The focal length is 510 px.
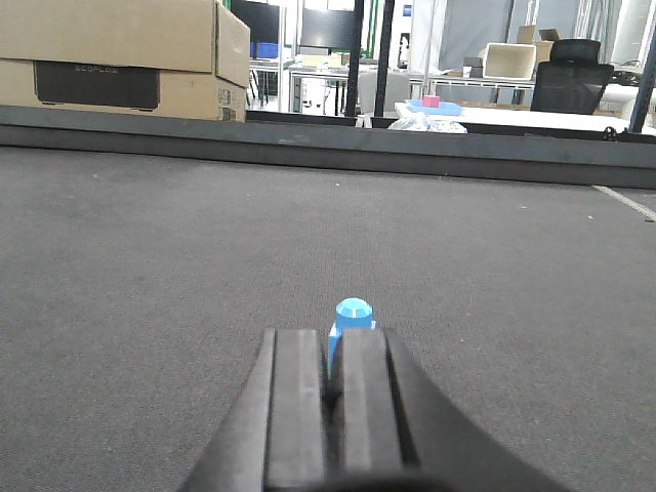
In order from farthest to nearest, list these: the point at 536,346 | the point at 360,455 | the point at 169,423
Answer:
the point at 536,346, the point at 169,423, the point at 360,455

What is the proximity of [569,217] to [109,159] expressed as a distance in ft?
2.851

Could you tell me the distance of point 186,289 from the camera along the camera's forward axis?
0.505m

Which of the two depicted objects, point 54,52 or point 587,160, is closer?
point 587,160

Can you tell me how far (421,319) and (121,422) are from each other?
26.2 cm

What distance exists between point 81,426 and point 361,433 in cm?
30.2

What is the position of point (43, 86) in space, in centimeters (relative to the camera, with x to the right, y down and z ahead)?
(-68.1, -34.4, 122.8)

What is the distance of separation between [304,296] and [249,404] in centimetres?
41.0

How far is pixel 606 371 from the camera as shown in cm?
39.9

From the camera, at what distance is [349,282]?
533 mm

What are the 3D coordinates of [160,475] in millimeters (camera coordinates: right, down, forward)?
(-94, 138, 287)

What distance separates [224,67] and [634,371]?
111.0 cm

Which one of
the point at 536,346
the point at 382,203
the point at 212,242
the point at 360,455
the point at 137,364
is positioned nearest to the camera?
the point at 360,455

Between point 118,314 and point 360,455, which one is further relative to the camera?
point 118,314

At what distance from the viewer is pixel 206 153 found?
40.45 inches

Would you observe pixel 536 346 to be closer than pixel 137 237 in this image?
Yes

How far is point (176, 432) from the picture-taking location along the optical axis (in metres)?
0.319

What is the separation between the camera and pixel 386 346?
0.343 ft

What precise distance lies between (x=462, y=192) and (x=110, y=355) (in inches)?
25.72

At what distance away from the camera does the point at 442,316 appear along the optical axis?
472mm

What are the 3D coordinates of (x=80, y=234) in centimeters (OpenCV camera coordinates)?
(-30.7, 0.6, 63.5)

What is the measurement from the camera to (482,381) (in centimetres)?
38.2

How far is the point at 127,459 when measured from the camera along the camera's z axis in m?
0.297
